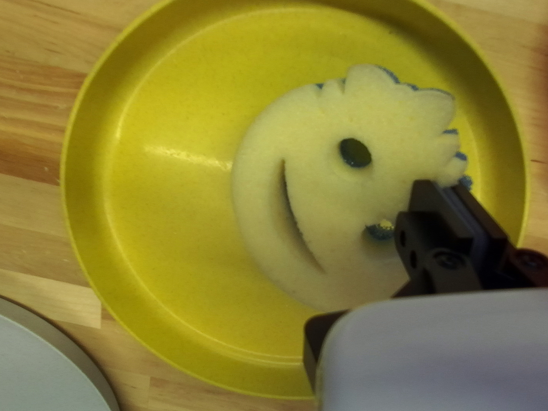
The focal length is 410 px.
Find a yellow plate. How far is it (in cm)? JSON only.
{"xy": [161, 221], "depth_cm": 24.8}
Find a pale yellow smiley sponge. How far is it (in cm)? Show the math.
Position in the image: (320, 182)
Edge pixels: (281, 289), (396, 77)
Apparent span = sqrt((396 - 281)**2 + (289 - 77)**2) = 241 px
Real span ~ 10.2 cm
Depth = focal length * real span / apparent span = 410 * 10.2 / 241 = 17.4 cm
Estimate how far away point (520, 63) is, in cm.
20.2
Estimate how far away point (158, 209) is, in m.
0.245
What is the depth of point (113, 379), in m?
0.311
